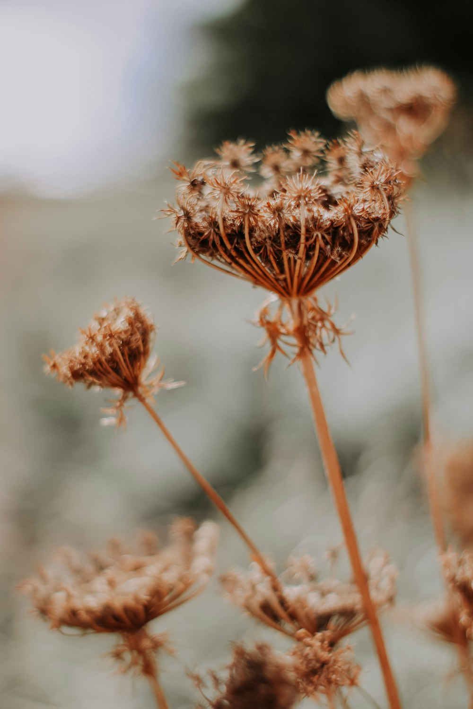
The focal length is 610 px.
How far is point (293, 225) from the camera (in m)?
0.15
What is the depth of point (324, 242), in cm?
15.2
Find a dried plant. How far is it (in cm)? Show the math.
Position in the image: (127, 376)
Opposite edges: (91, 323), (270, 572)
Size in the image = sqrt((270 - 91)**2 + (572 - 323)**2) = 307 px
Actual size ~ 8.5 cm
Depth = focal length * actual size / size in the image = 610 * 8.5 / 307 = 16.9 cm
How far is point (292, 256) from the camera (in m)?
0.15
